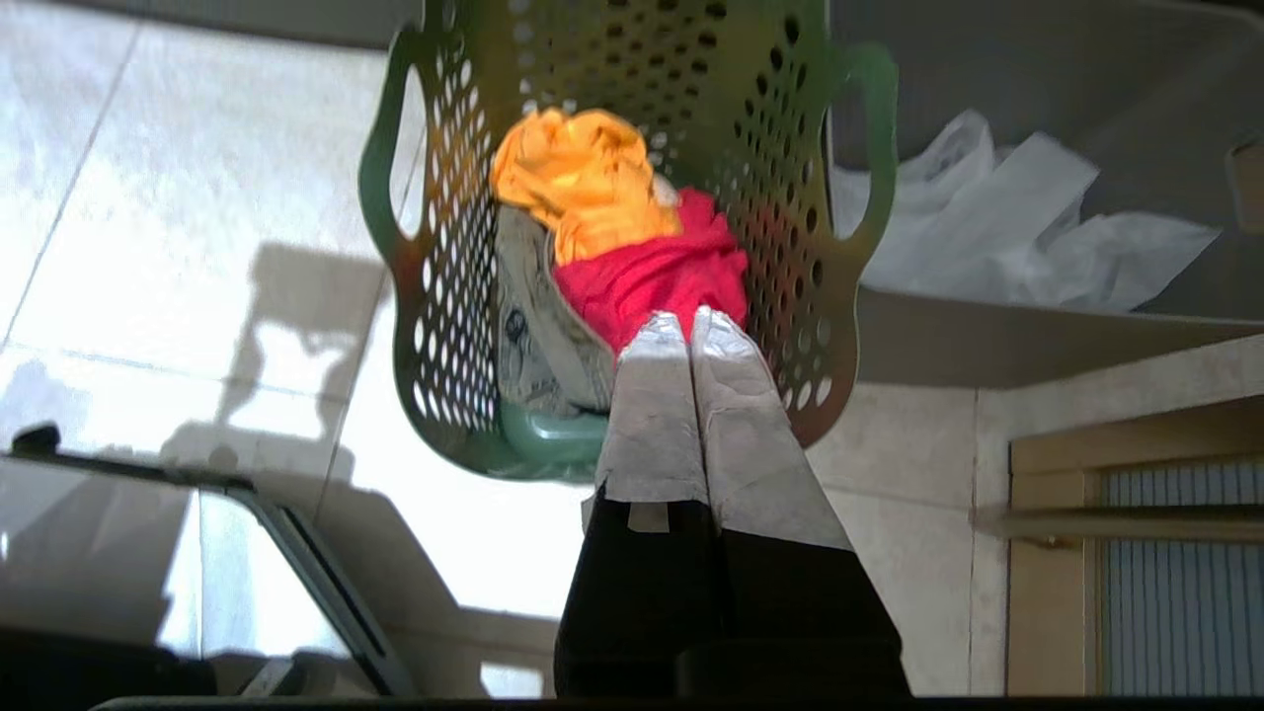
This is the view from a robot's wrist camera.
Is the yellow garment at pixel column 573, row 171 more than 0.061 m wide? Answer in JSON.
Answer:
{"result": true}
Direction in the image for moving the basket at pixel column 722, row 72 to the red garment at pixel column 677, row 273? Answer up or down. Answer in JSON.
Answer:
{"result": "down"}
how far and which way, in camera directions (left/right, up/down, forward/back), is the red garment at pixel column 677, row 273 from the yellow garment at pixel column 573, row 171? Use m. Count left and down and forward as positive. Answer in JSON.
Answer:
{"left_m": -0.095, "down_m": 0.105, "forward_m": -0.062}
